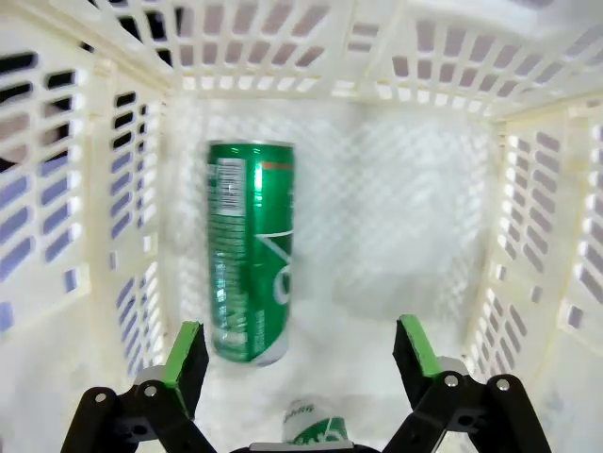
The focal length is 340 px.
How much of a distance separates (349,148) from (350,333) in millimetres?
131

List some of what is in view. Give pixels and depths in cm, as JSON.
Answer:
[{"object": "green can", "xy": [250, 249], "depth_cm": 17.4}]

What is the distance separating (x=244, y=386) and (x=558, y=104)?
28.8 centimetres

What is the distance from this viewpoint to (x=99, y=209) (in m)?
0.145

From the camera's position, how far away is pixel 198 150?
21.8cm

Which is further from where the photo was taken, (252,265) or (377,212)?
(377,212)

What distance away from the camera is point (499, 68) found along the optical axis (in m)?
0.118

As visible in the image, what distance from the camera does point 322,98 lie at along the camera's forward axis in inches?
8.12

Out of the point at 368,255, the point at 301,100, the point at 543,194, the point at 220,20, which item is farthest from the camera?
the point at 368,255

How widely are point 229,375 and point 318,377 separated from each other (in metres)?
0.071

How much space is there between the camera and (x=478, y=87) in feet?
0.497

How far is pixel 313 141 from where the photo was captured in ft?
0.705

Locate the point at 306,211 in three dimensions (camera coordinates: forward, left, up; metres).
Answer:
(0.225, -0.004, 0.014)

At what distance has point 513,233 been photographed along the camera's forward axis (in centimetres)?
19.2

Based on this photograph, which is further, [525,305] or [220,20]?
[525,305]

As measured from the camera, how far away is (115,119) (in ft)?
0.502

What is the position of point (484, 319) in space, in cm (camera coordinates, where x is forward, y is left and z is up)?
(21.8, -13.4, -6.2)

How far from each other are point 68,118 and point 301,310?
0.190 meters
